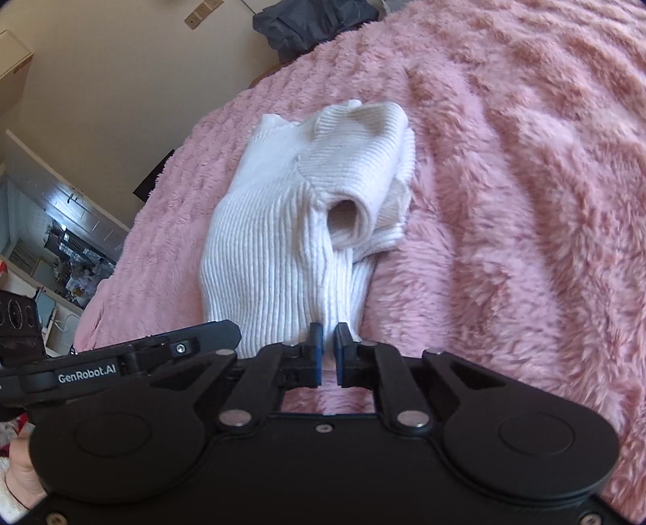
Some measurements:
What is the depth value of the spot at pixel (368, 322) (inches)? 7.1 in
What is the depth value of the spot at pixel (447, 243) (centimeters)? 17.7 cm
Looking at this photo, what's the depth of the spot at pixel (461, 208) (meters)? 0.181 m
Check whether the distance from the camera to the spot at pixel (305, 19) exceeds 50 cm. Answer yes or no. Yes
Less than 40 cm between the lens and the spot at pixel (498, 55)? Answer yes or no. Yes
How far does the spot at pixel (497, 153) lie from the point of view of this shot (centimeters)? 18.4 cm
